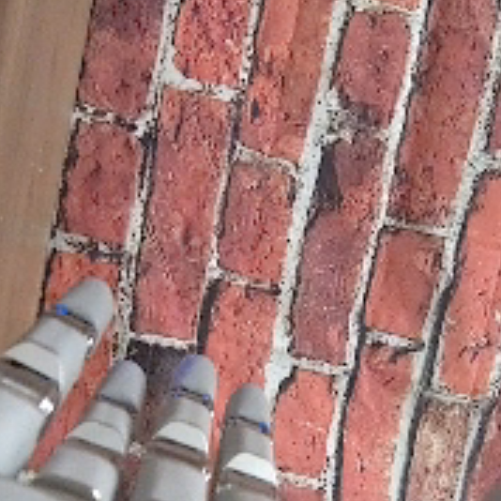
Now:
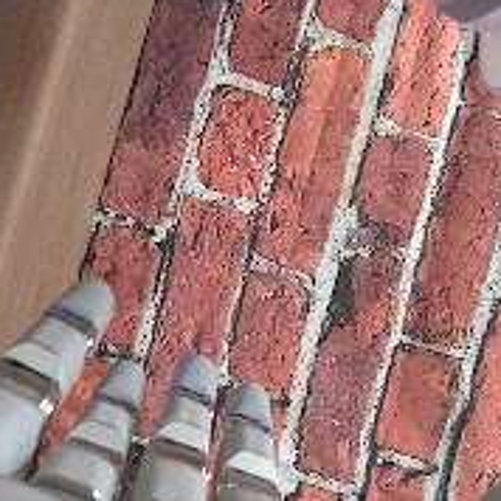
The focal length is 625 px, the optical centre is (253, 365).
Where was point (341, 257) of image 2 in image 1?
[324, 142]
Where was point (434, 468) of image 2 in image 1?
[421, 345]
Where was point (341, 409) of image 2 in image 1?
[330, 295]
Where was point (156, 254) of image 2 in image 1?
[139, 150]
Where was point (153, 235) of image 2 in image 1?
[134, 129]
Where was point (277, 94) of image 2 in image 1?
out of view
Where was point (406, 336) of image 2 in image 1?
[391, 218]
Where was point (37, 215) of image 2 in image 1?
[22, 111]
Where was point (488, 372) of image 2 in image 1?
[470, 249]
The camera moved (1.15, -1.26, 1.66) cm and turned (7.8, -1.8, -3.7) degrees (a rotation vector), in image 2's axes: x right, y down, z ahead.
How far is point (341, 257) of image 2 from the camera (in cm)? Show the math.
Match in image 1: (324, 142)
Lens distortion: small, but non-square pixels can throw off triangulation
Depth ≈ 54.0 cm
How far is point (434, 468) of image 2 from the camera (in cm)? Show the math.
Match in image 1: (421, 345)
Lens distortion: small, but non-square pixels can throw off triangulation
Depth ≈ 55.1 cm
